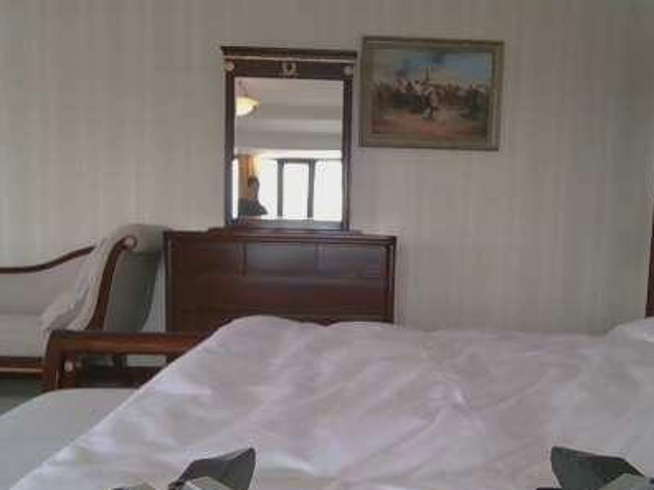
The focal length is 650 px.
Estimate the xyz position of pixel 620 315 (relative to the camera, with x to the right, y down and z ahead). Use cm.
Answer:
(177.1, 42.6, 379.7)

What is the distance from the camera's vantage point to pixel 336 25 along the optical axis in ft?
12.467

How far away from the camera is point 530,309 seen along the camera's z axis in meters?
3.802

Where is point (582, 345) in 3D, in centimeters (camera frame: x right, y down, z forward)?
(61.5, 24.2, 151.7)

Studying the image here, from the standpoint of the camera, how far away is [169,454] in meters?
0.664

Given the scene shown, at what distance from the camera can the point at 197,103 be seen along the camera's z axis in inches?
149.87

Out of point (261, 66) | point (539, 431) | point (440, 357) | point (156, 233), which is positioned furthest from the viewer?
point (261, 66)

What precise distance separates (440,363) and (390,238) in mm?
2130

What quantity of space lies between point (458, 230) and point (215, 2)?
6.118 ft

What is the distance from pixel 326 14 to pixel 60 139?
1647 mm

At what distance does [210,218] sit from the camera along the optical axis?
149.99 inches

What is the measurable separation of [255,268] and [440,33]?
5.650 feet

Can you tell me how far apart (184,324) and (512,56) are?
7.780ft

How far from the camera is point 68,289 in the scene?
11.943ft

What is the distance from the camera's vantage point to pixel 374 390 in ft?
3.290

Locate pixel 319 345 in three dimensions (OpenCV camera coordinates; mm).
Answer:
(-15, 221, 1414)

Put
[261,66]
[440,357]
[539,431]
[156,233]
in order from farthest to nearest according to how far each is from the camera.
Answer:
[261,66], [156,233], [440,357], [539,431]

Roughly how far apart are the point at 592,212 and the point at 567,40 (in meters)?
0.997

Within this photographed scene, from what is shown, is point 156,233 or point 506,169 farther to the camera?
point 506,169

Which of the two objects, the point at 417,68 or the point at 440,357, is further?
the point at 417,68

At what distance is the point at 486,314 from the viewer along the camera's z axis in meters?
3.805

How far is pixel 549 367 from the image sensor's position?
1.218 m
